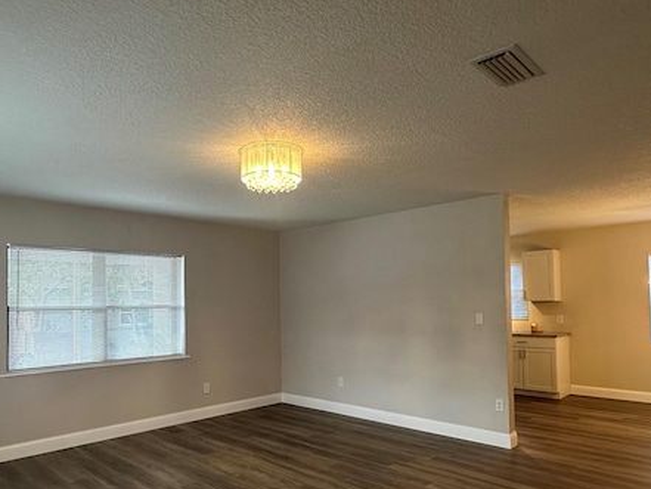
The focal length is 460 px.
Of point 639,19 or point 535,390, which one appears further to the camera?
point 535,390

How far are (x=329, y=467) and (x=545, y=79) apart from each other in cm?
330

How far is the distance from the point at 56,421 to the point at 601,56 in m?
5.20

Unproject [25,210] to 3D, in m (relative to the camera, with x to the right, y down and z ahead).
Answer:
(-2.94, -0.33, 4.48)

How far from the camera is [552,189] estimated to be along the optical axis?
4505mm

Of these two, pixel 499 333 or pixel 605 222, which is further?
pixel 605 222

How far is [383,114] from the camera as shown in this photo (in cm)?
269

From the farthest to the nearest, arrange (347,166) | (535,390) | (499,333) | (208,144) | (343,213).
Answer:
(535,390) → (343,213) → (499,333) → (347,166) → (208,144)

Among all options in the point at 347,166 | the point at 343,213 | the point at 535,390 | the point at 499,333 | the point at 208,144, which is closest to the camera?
the point at 208,144

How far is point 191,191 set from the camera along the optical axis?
4.30 metres

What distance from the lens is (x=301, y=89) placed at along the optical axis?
2.34m

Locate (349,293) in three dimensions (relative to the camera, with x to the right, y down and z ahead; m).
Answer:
(0.30, 0.64, 5.96)

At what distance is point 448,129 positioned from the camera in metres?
2.94

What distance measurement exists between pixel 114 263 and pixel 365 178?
301cm

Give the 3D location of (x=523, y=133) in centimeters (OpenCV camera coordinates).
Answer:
(123, -68, 302)

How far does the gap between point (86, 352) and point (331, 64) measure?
13.7ft

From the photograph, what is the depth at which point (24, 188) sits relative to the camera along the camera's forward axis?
4.08m

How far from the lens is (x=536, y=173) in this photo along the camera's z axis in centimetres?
394

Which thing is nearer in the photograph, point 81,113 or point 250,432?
point 81,113

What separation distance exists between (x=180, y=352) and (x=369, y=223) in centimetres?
282

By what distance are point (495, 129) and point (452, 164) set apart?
753 mm

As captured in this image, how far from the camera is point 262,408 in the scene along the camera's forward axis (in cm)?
615

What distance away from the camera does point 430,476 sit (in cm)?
368
